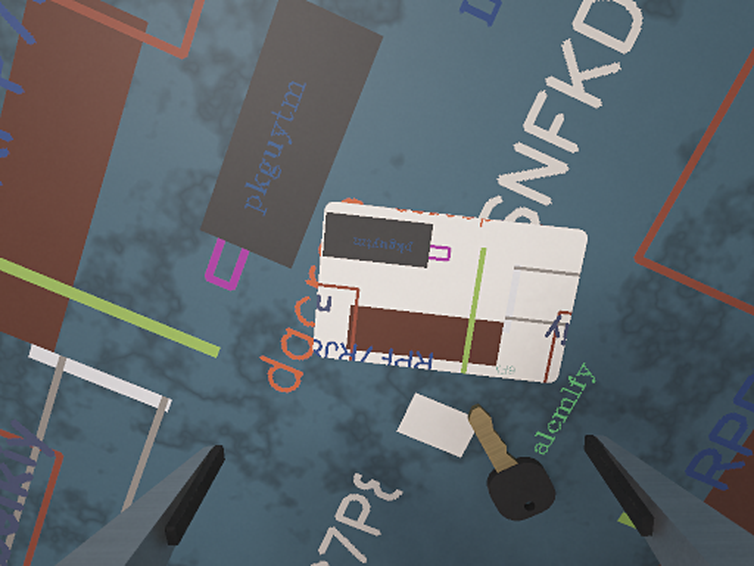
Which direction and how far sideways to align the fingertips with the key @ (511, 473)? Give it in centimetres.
4.1 centimetres right, approximately.
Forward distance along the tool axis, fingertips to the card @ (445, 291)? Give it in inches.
Close to 2.1 inches.
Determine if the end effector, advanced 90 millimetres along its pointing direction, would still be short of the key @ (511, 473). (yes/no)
No.
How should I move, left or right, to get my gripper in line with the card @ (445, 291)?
Pretty sure it's right.
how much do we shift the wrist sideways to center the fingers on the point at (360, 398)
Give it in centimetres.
Should be 1.3 centimetres left.
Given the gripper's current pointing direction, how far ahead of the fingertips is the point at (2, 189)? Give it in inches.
Still 2.2 inches.
